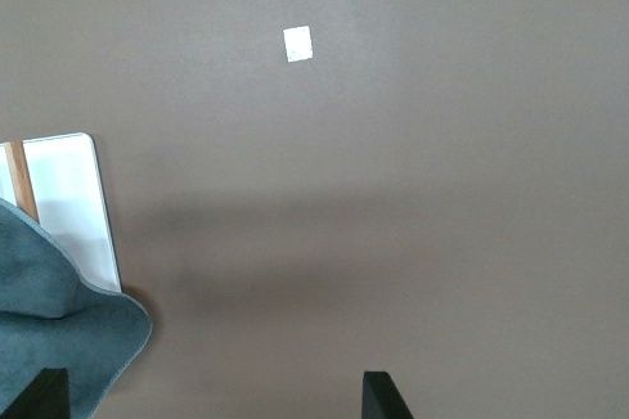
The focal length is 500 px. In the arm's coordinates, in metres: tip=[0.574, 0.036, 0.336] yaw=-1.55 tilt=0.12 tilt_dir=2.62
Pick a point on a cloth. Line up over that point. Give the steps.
Cloth: at (23, 309)
Going straight down, the gripper lands at: (259, 189)
Error right in the picture: about -0.188 m
Error up in the picture: about -0.072 m
Picture right, in the arm's axes = (cos(yaw), sin(yaw)) = (cos(-1.55), sin(-1.55)) = (0.021, -1.000)
Picture up, in the arm's axes = (-sin(yaw), cos(yaw)) = (1.000, 0.021)
Move = error right * picture right + error up * picture up = -0.188 * (0.021, -1.000) + (-0.072) * (1.000, 0.021) = (-0.076, 0.186) m
Goal = tip + move = (0.574, 0.036) + (-0.076, 0.186) = (0.498, 0.222) m
Distance to move = sqrt((-0.076)^2 + 0.186^2) = 0.201 m
Lined up before the move (within 0.02 m)? 0.201 >= 0.02, so no
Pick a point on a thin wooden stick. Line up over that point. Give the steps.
Thin wooden stick: at (16, 153)
Going straight down, the gripper lands at: (259, 189)
Error right in the picture: about -0.191 m
Error up in the picture: about 0.052 m
Picture right, in the arm's axes = (cos(yaw), sin(yaw)) = (cos(-1.55), sin(-1.55)) = (0.021, -1.000)
Picture up, in the arm's axes = (-sin(yaw), cos(yaw)) = (1.000, 0.021)
Move = error right * picture right + error up * picture up = -0.191 * (0.021, -1.000) + 0.052 * (1.000, 0.021) = (0.048, 0.192) m
Goal = tip + move = (0.574, 0.036) + (0.048, 0.192) = (0.622, 0.228) m
Distance to move = sqrt(0.048^2 + 0.192^2) = 0.198 m
Lined up before the move (within 0.02 m)? 0.198 >= 0.02, so no
